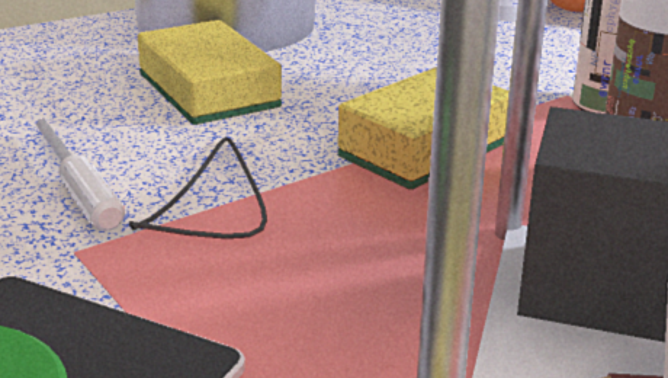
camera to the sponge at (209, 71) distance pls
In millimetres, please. 724 millimetres
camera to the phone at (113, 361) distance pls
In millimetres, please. 475 millimetres
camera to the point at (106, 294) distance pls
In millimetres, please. 539 millimetres
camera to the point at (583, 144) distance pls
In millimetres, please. 489 millimetres
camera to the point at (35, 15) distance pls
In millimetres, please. 2796 millimetres
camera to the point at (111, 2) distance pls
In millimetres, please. 2826 millimetres
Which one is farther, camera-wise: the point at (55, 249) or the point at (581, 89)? the point at (581, 89)
